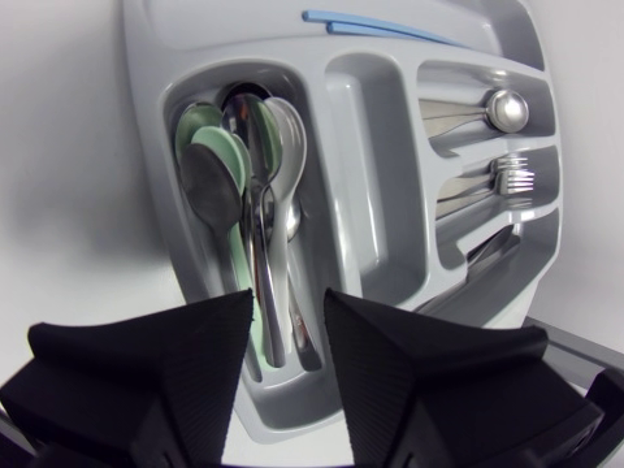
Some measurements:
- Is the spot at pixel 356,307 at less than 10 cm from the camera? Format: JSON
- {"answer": true}
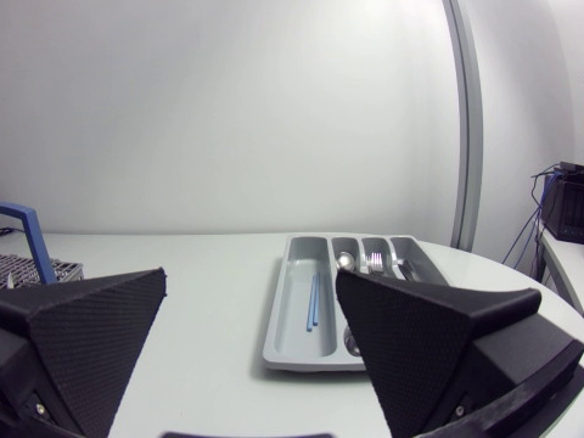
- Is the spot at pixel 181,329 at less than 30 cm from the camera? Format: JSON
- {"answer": false}
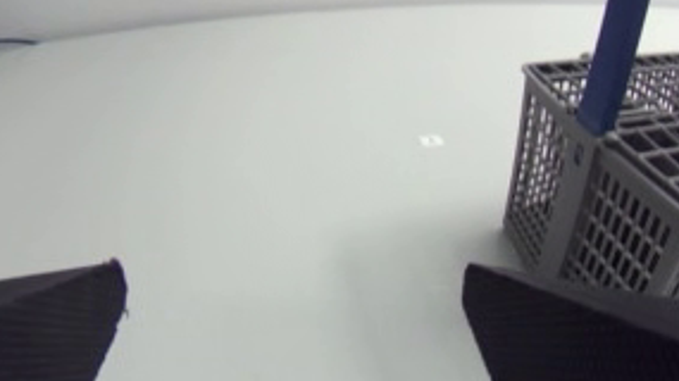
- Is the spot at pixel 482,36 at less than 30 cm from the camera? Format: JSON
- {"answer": false}
